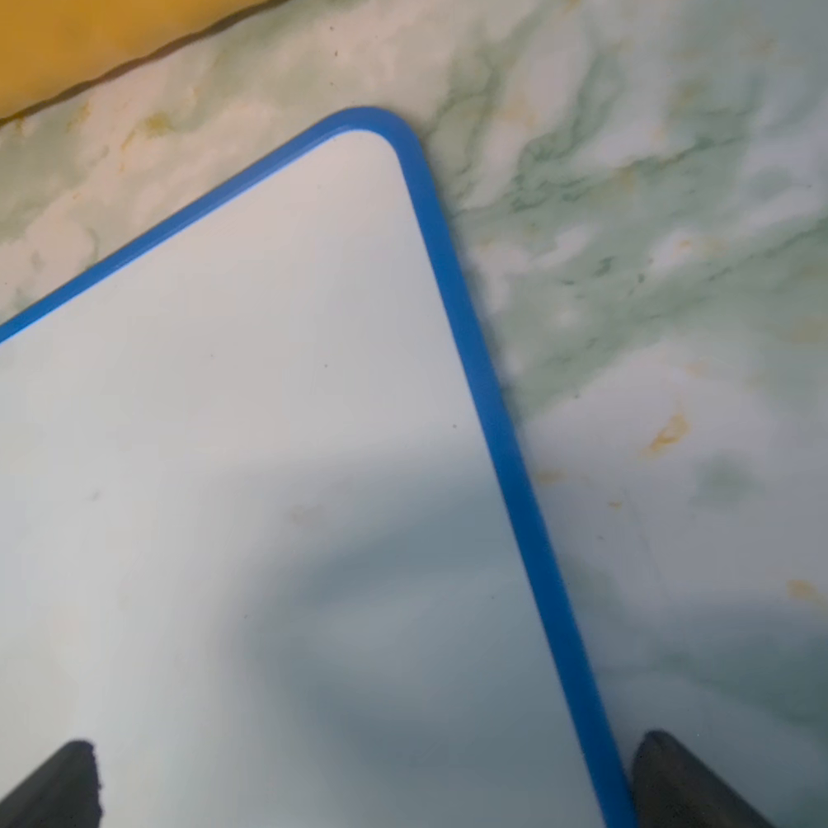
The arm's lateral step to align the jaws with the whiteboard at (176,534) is 44 mm to the left.
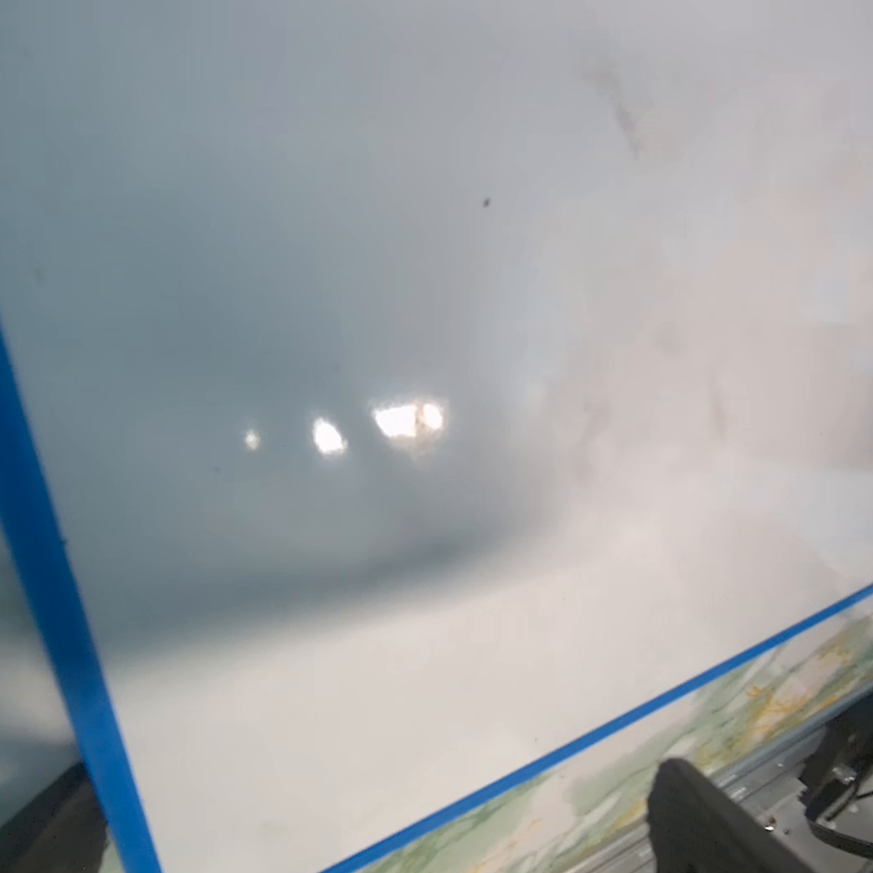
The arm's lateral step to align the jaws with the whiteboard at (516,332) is 23 mm to the right.
